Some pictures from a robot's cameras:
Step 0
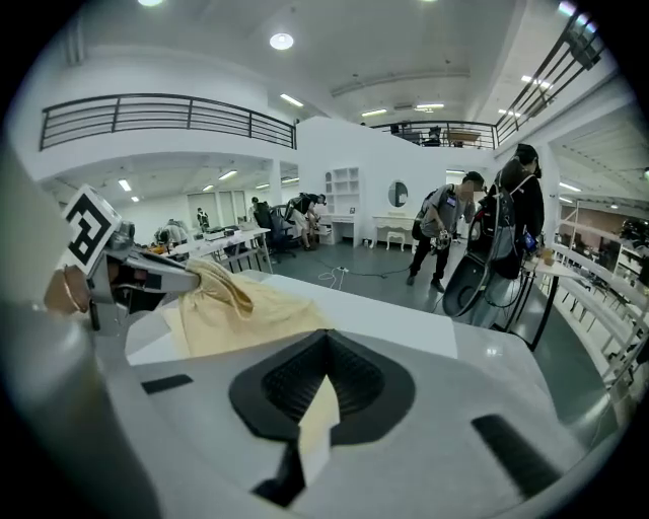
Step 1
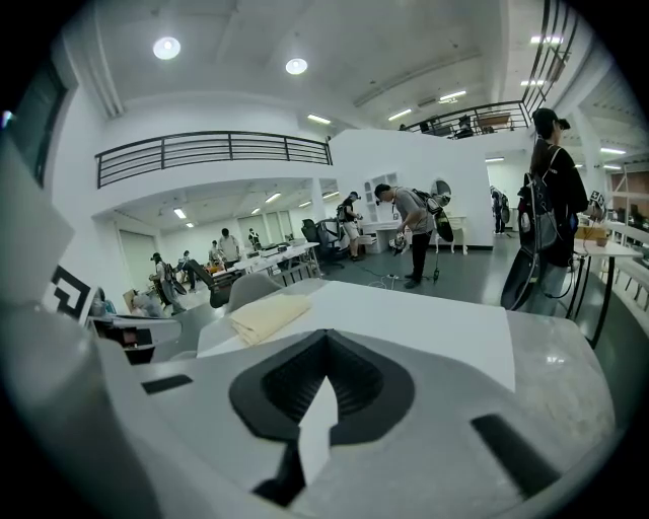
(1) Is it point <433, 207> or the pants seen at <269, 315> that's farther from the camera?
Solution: Point <433, 207>.
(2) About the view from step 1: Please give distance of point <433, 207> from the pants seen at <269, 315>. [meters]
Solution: 1.97 meters.
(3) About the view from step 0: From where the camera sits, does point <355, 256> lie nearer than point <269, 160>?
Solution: Yes.
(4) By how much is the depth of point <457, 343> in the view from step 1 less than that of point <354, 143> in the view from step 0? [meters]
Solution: 3.05 meters.
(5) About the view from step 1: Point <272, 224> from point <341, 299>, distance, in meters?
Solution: 6.93 meters.
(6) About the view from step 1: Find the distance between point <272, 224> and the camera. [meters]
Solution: 6.86 meters.
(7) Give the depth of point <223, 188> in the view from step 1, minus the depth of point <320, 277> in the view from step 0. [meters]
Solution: 0.85 meters.
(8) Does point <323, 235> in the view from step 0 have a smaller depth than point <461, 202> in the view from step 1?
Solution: No.
